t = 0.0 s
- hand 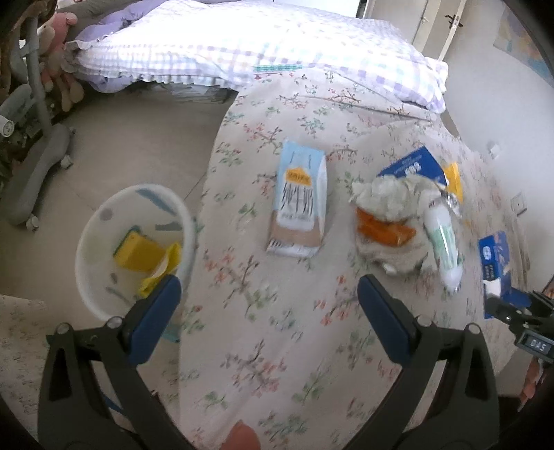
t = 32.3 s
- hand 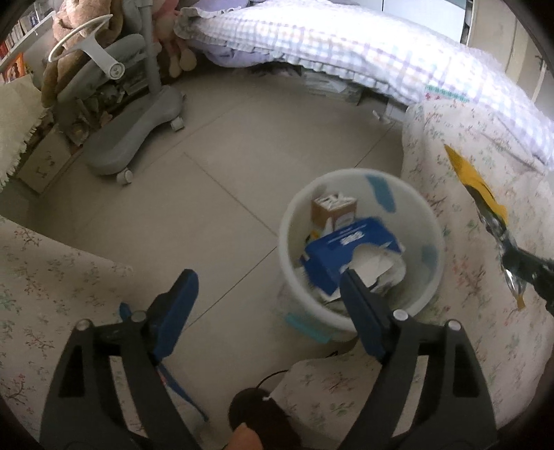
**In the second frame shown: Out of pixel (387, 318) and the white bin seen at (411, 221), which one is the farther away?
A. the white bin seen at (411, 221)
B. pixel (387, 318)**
A

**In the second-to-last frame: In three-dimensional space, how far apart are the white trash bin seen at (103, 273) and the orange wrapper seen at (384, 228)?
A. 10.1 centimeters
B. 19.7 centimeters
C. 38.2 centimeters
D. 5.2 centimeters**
C

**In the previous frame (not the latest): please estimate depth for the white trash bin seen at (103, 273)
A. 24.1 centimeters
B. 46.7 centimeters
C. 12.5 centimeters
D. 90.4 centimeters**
A

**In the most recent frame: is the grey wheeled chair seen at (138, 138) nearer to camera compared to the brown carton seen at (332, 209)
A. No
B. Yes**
A

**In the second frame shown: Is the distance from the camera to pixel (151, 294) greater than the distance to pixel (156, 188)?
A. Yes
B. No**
B

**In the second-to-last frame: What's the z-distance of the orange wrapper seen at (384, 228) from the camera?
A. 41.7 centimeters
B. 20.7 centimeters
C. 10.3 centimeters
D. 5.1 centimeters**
B

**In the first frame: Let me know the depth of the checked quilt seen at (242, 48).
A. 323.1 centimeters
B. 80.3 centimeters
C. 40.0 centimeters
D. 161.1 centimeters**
C

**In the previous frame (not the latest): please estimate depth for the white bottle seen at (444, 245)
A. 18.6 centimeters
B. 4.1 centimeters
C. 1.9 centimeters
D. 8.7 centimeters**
A

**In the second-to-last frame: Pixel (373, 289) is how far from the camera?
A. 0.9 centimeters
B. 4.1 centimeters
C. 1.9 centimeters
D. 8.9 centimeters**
D

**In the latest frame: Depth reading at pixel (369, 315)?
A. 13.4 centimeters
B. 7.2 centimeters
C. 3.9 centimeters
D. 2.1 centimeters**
B

